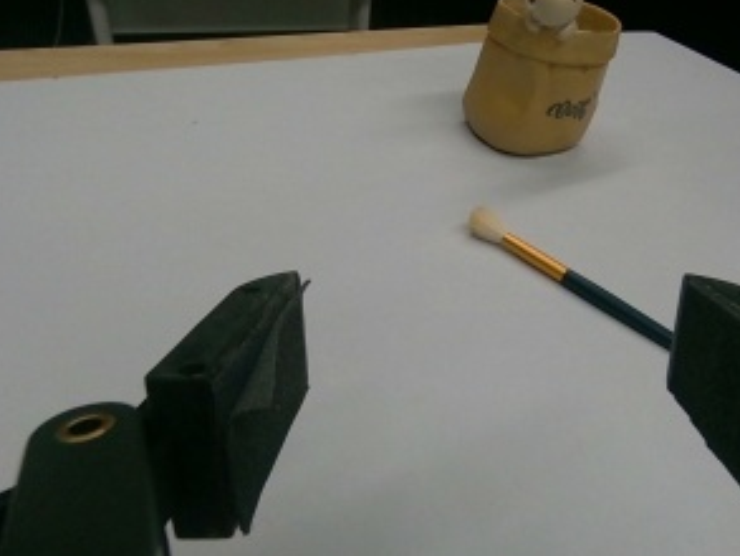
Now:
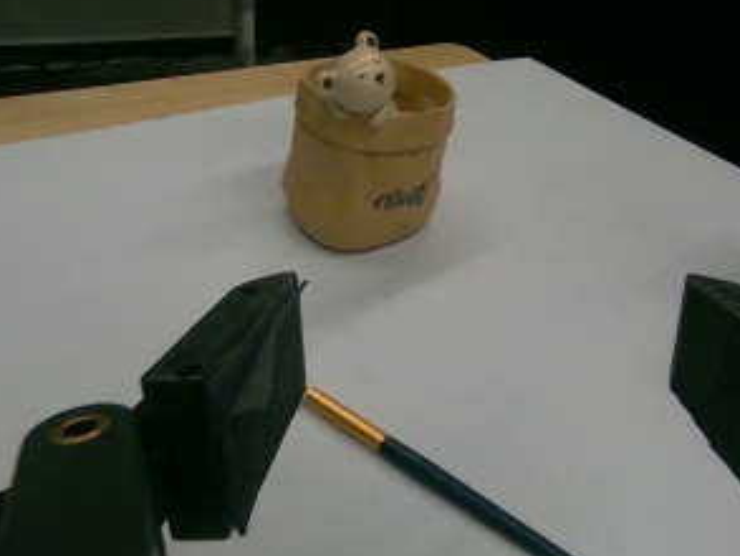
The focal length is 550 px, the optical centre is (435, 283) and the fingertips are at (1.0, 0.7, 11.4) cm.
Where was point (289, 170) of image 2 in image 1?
[471, 88]
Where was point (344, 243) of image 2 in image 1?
[516, 147]
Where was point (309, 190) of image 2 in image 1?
[491, 101]
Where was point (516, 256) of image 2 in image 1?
[657, 174]
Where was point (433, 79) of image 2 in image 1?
[600, 13]
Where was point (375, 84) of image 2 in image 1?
[569, 0]
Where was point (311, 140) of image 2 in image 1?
[502, 54]
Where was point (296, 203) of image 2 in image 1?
[476, 114]
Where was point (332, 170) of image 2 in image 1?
[517, 80]
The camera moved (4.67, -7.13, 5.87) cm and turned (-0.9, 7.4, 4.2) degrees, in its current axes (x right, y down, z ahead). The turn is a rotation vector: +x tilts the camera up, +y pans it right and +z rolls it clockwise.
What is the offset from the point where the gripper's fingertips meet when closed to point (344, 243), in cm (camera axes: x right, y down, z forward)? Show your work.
In image 1: (516, 147)
Lens distortion: small
Corrected for the turn = (516, 147) rotated by (0.9, -7.4, -4.2) degrees = (434, 136)
Shift in y = 136 − 243 = -107 px
Pixels from centre = 136 − 283 = -147 px
Depth = (focal length × move down − pixels from centre × move ahead) ÷ shift = (550 × (-7.13) − (-147) × 5.87) ÷ (-107) = (-3921.5 − (-862.89)) ÷ (-107) = -3058.61 ÷ (-107) = 28.6 cm
Right of the camera = (x − centre x) × depth ÷ focal length = (344 − 435) × 28.6 ÷ 550 = -4.7 cm
Down from the camera = (y − centre y) × depth ÷ focal length = (243 − 283) × 28.6 ÷ 550 = -2.1 cm
Offset = (right, down, depth) − fingertips = (-4.7, -2.1, 28.6) − (1.0, 0.7, 11.4) = (-5.7, -2.8, 17.2) cm
Between the fingers? no
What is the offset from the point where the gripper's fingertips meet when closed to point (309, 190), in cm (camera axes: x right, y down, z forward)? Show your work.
In image 1: (491, 101)
Lens distortion: small
Corrected for the turn = (491, 101) rotated by (0.9, -7.4, -4.2) degrees = (406, 91)
Shift in y = 91 − 190 = -99 px
Pixels from centre = 91 − 283 = -192 px
Depth = (focal length × move down − pixels from centre × move ahead) ÷ shift = (550 × (-7.13) − (-192) × 5.87) ÷ (-99) = (-3921.5 − (-1127.04)) ÷ (-99) = -2794.46 ÷ (-99) = 28.2 cm
Right of the camera = (x − centre x) × depth ÷ focal length = (309 − 435) × 28.2 ÷ 550 = -6.5 cm
Down from the camera = (y − centre y) × depth ÷ focal length = (190 − 283) × 28.2 ÷ 550 = -4.8 cm
Offset = (right, down, depth) − fingertips = (-6.5, -4.8, 28.2) − (1.0, 0.7, 11.4) = (-7.5, -5.5, 16.8) cm
Between the fingers? no
